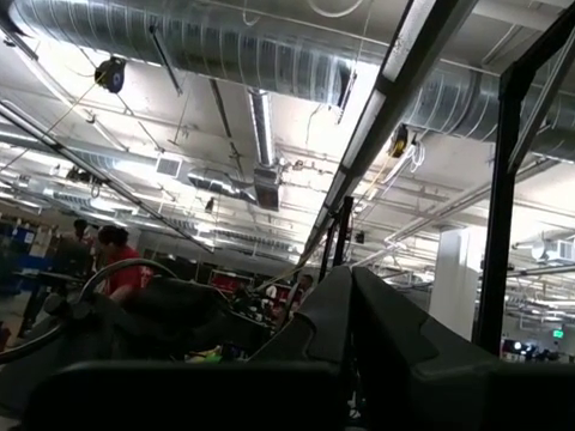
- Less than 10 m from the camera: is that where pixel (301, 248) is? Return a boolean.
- True
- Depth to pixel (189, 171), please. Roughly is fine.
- 5.4 m
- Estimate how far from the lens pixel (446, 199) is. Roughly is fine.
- 4.6 m
